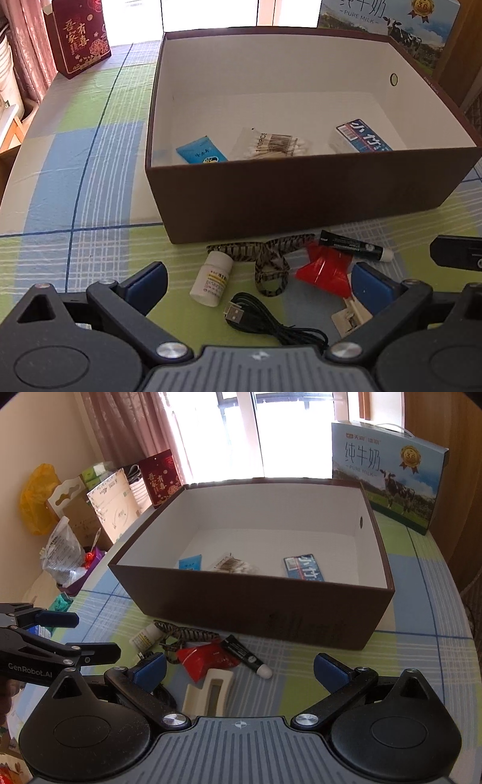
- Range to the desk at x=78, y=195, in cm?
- 32.6 centimetres.
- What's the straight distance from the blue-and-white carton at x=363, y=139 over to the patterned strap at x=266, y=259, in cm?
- 19.7 centimetres.
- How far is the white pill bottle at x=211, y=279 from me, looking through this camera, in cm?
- 24.9 centimetres.
